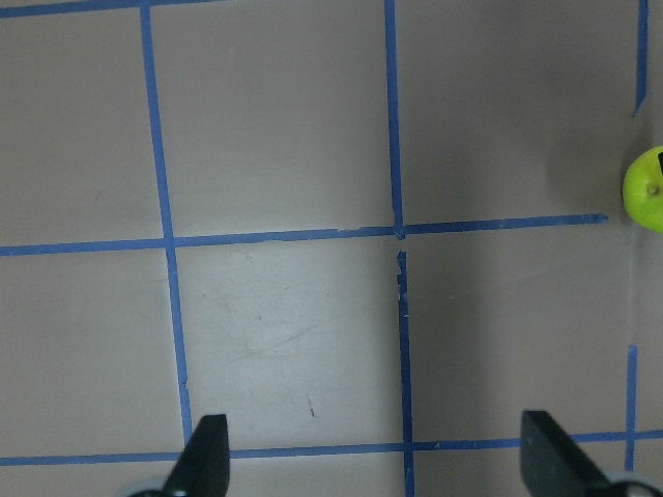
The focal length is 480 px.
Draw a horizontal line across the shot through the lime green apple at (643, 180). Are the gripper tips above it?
no
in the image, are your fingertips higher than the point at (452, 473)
yes
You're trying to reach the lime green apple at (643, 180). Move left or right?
right
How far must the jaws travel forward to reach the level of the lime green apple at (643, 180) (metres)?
0.30
